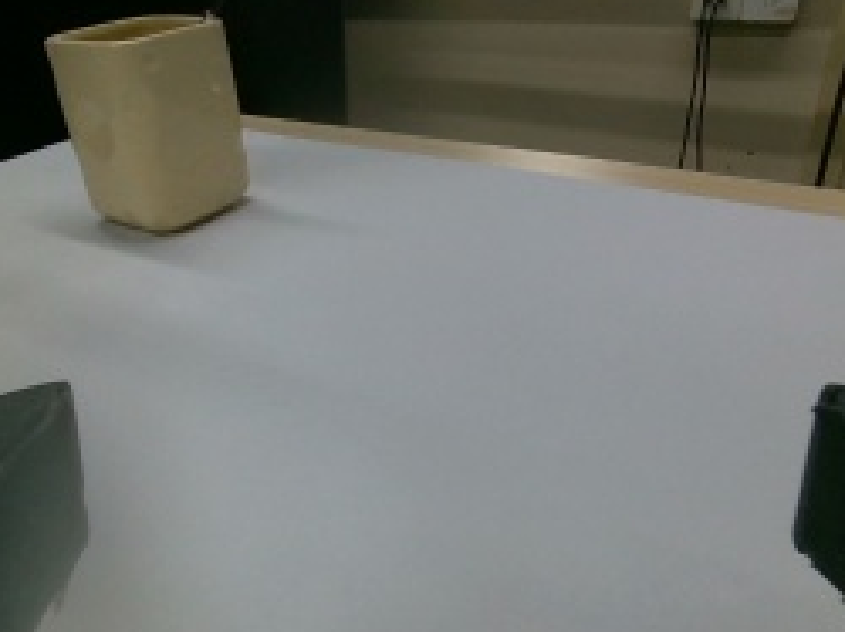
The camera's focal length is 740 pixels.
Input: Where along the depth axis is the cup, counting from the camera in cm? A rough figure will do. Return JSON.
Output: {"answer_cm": 39}
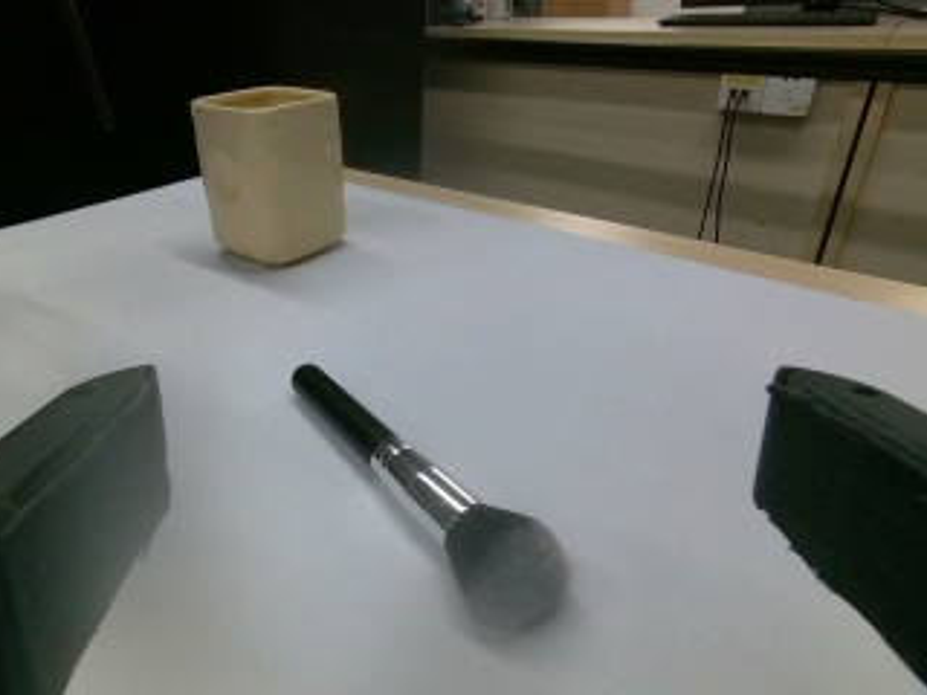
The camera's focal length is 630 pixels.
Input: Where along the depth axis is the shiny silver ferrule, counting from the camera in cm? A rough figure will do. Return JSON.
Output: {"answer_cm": 22}
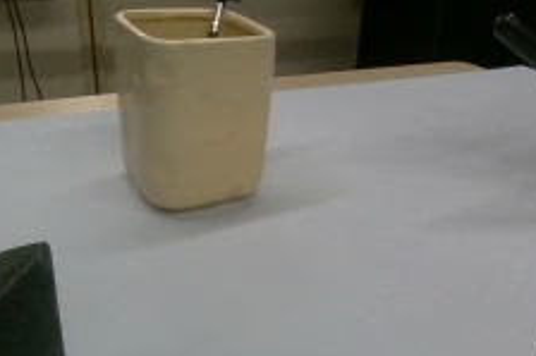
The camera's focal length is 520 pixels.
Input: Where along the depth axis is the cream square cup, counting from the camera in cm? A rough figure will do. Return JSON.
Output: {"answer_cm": 28}
